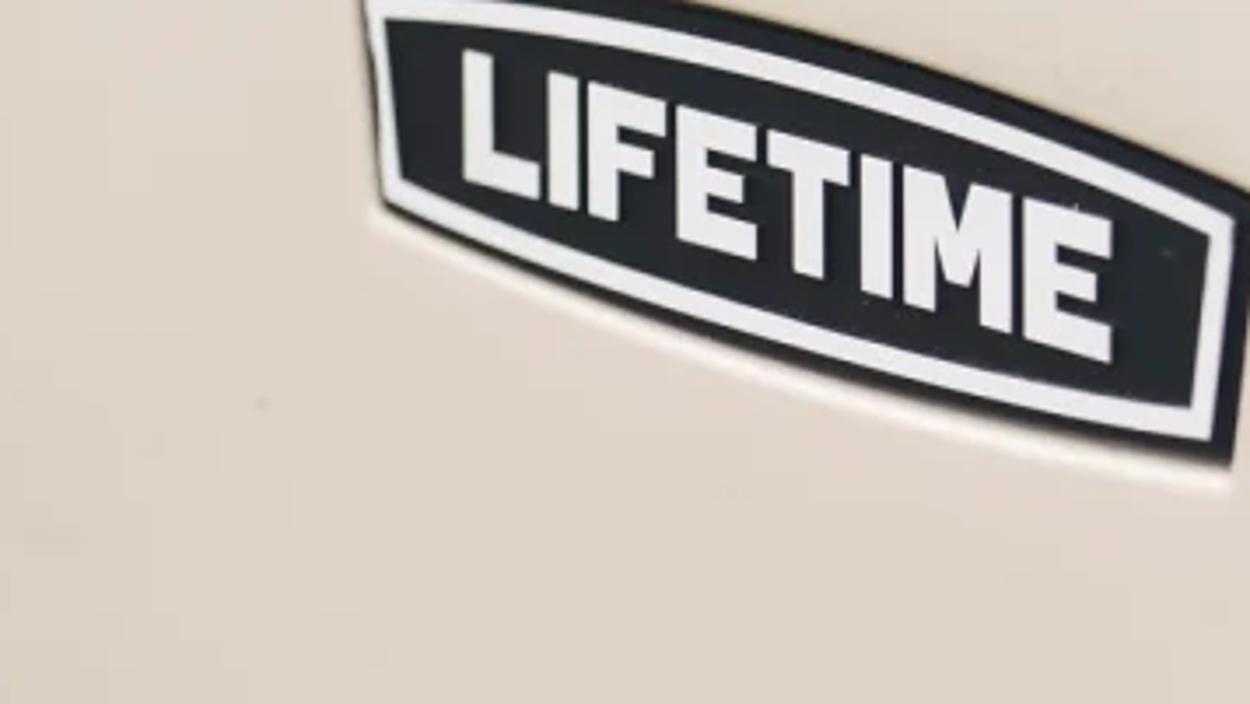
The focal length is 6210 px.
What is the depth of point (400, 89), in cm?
79.9
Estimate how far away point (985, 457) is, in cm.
74.6
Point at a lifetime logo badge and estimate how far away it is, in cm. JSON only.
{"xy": [814, 201], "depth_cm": 76.0}
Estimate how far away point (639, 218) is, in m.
0.777
